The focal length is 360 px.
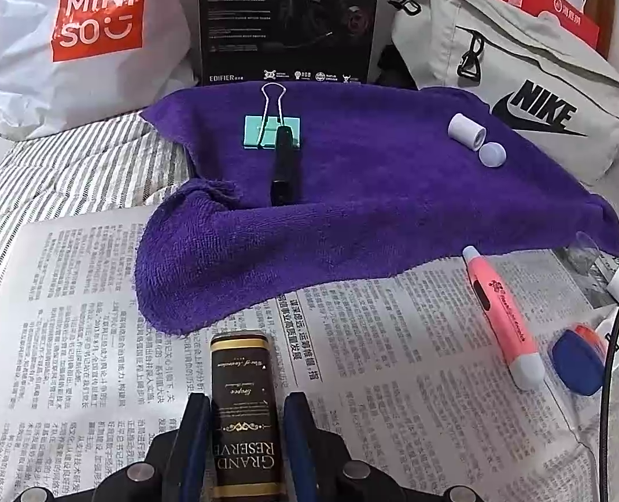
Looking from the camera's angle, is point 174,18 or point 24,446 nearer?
point 24,446

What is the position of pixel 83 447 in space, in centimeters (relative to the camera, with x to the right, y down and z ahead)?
(-7.9, 6.8, 9.2)

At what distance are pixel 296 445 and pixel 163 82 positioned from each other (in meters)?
0.381

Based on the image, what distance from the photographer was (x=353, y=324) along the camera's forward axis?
0.155 m

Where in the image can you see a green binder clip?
[272,130]

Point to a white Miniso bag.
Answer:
[78,29]

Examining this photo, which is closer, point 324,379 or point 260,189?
point 324,379

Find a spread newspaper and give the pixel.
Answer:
[397, 433]

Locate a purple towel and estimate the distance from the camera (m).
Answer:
[368, 202], 0.159 m

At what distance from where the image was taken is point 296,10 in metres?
0.351

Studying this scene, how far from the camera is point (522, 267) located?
0.209 metres

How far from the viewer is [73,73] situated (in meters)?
0.255

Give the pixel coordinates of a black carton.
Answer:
(290,0)

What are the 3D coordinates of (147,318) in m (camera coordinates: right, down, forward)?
(-0.066, 0.027, 0.133)

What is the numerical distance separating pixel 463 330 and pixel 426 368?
34 mm

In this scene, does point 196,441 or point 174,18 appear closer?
point 196,441

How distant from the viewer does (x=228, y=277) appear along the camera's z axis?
0.470 feet

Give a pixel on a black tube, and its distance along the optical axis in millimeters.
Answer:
(284, 167), 202 millimeters

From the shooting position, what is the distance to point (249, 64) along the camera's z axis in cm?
38.5

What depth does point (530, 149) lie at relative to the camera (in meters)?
0.310

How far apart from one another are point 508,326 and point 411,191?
11.9 centimetres

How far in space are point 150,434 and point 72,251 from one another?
0.116m

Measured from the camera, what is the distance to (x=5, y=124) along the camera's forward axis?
0.265 metres
